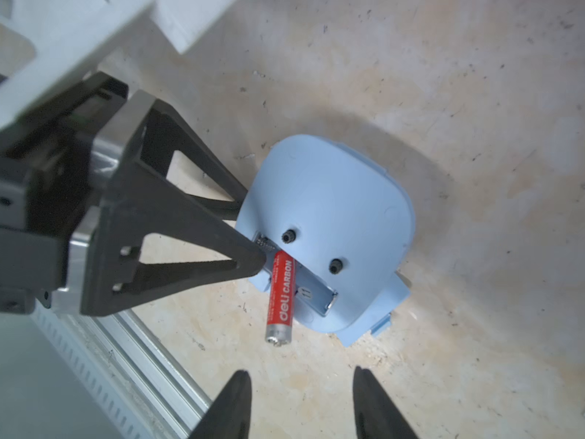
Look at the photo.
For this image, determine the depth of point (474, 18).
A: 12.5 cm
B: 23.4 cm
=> A
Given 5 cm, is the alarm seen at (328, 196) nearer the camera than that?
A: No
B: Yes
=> A
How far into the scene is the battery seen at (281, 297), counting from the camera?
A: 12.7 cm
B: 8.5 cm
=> A
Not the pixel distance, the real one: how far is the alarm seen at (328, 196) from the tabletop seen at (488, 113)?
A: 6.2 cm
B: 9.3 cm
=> B
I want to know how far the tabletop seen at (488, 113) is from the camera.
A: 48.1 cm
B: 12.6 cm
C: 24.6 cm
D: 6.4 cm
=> B
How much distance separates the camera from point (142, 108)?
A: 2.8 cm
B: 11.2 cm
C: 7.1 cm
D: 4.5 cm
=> B
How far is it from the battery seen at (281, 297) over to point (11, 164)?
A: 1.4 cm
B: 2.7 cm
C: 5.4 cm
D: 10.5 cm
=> D
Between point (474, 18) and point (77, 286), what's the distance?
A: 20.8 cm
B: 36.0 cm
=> A
